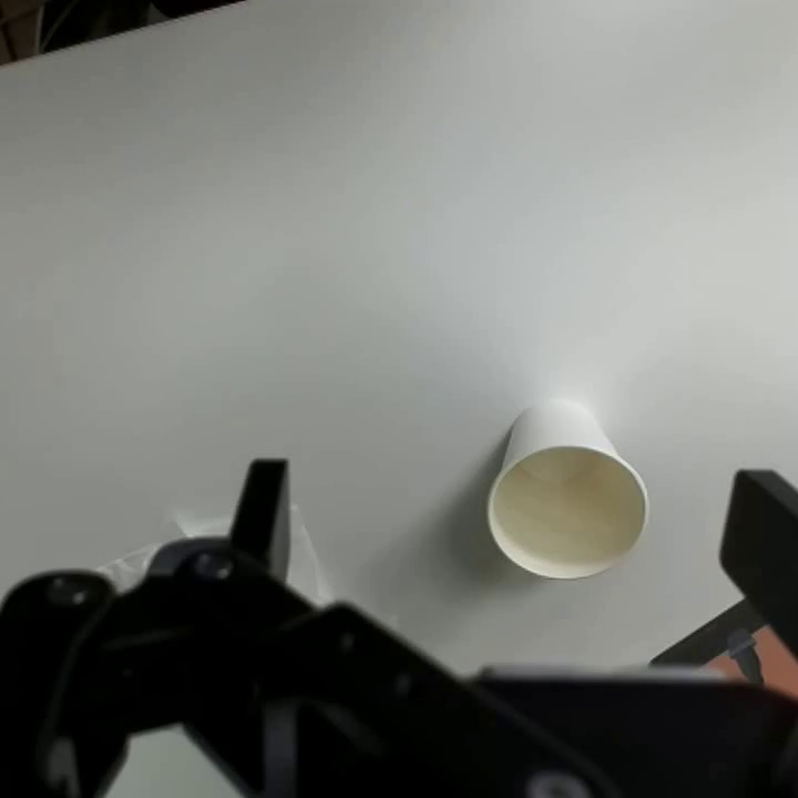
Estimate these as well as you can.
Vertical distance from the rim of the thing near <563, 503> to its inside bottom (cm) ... 9.7
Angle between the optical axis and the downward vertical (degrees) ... 22
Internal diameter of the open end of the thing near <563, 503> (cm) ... 7.6
